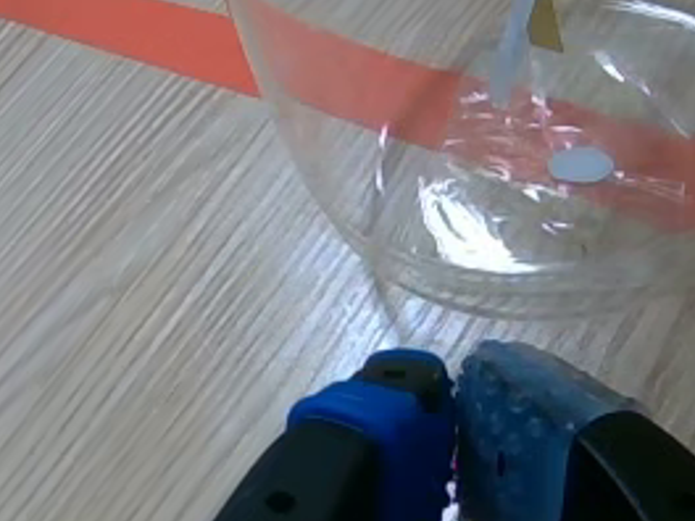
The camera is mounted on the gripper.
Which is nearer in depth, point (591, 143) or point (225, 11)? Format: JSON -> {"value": "point (591, 143)"}
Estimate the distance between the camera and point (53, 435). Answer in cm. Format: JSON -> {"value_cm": 20.4}
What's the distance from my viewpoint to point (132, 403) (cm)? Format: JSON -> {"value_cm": 20.2}
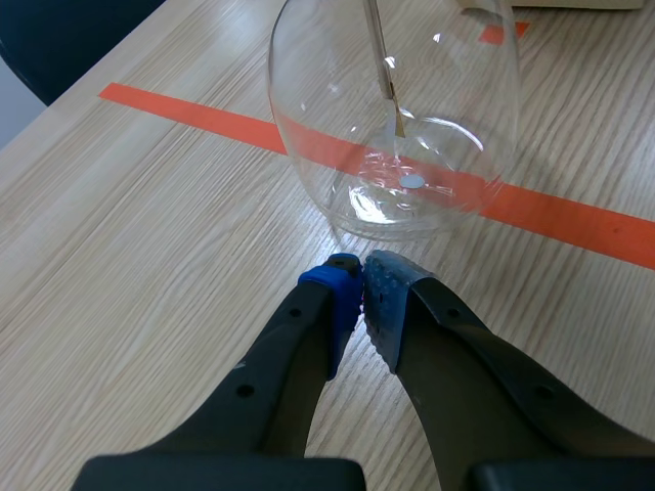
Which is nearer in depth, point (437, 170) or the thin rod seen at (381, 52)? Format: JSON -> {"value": "thin rod seen at (381, 52)"}
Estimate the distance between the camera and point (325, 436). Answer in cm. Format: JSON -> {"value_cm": 14.8}
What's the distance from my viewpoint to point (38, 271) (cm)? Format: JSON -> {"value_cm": 25.9}
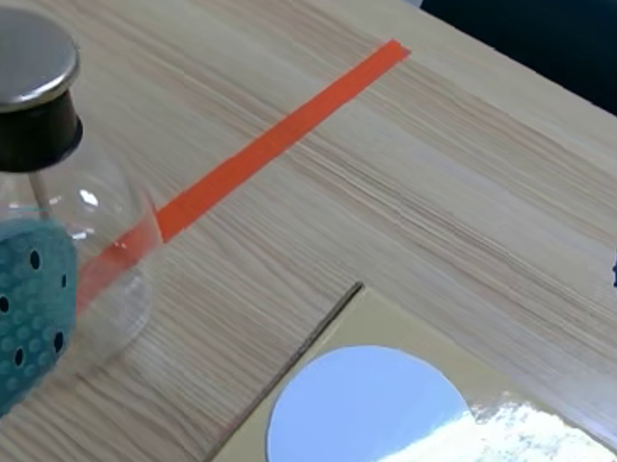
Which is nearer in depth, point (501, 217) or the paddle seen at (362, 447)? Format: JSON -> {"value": "paddle seen at (362, 447)"}
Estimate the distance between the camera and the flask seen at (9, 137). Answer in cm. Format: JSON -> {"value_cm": 23.9}
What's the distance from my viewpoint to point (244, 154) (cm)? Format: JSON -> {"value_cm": 43.5}
